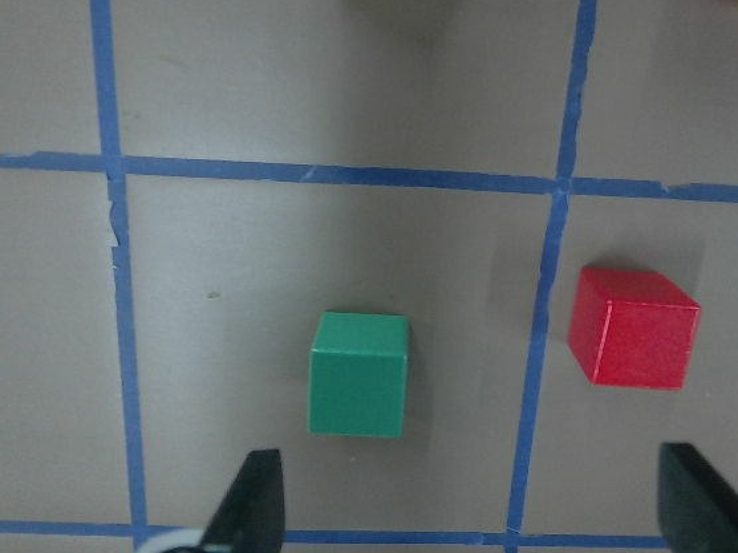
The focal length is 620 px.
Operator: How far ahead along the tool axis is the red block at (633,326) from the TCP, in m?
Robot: approx. 0.151 m
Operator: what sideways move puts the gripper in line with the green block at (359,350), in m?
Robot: left: 0.043 m
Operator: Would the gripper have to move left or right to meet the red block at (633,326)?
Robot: right
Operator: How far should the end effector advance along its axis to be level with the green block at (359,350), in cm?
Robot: approx. 14.9 cm
